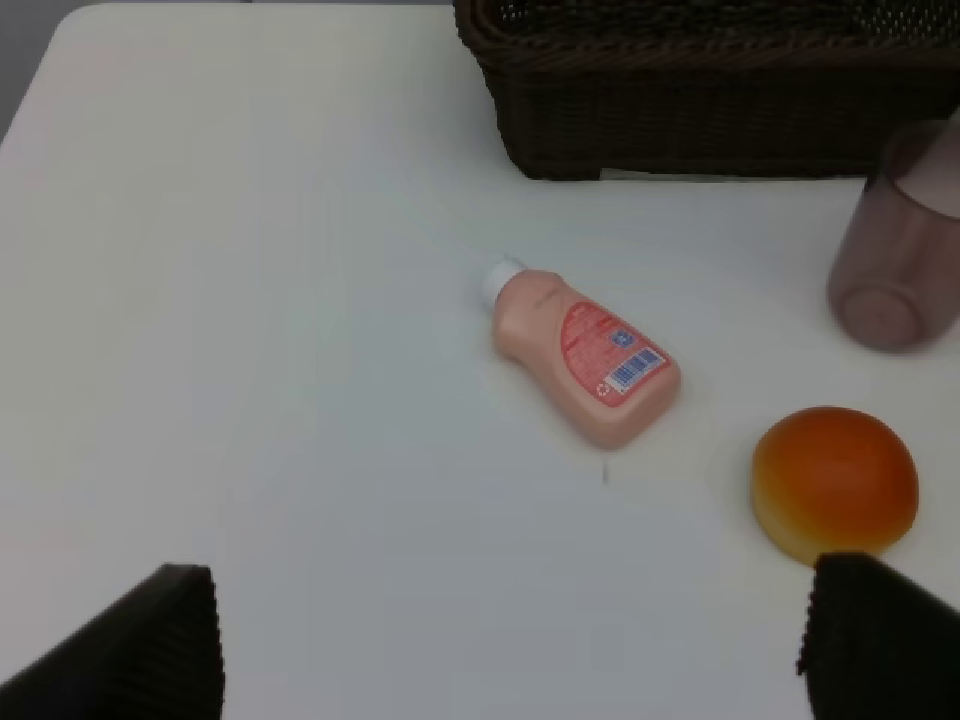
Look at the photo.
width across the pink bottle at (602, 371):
47 millimeters
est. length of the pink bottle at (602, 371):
111 millimeters
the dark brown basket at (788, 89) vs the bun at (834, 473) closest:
the bun
